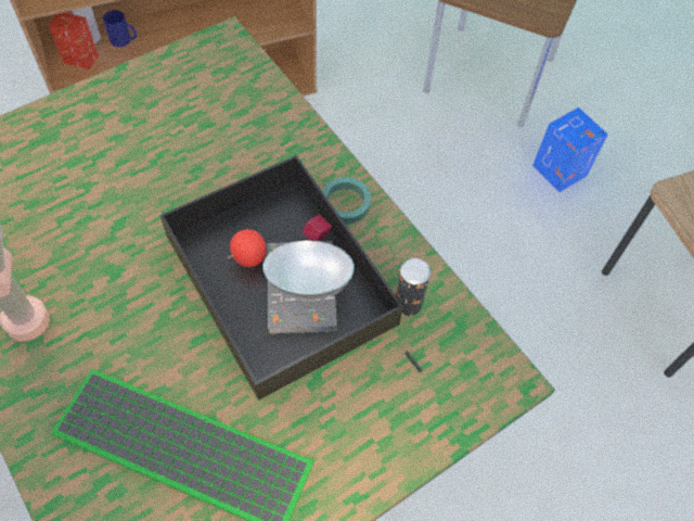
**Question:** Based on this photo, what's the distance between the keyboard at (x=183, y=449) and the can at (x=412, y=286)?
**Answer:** 1.6 ft

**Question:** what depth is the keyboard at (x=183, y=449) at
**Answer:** 4.2 ft

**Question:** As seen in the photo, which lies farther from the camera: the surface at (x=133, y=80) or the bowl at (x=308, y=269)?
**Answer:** the surface at (x=133, y=80)

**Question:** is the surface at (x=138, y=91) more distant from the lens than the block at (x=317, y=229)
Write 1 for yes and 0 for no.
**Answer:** 1

